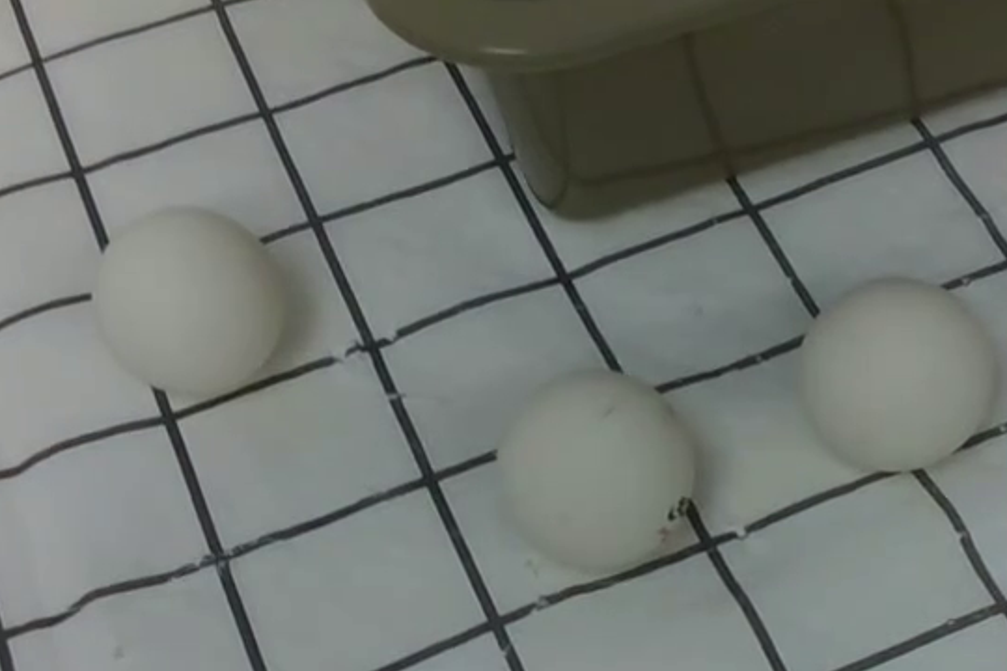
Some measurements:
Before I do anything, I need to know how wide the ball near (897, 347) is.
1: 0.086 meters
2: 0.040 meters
2

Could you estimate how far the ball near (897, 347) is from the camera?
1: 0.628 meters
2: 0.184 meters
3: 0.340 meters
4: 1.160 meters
3

